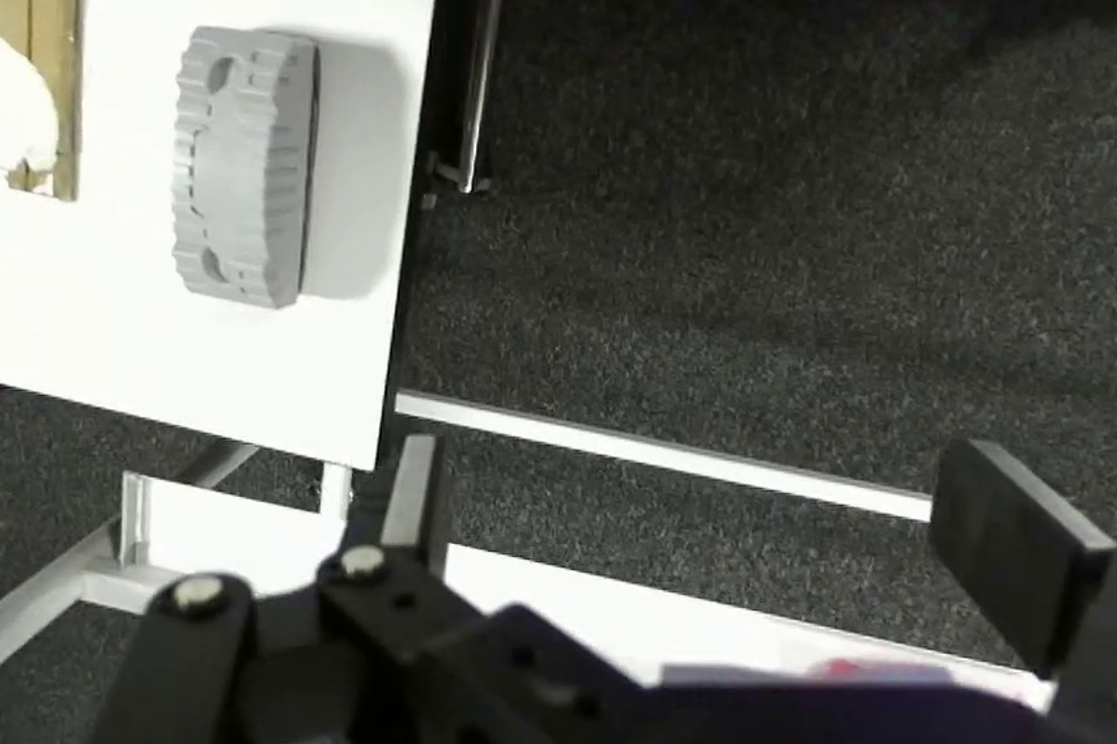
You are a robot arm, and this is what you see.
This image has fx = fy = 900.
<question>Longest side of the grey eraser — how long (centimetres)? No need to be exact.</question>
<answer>13 centimetres</answer>
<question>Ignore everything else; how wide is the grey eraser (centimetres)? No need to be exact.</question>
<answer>6 centimetres</answer>
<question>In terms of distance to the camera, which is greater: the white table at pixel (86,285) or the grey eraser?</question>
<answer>The white table</answer>
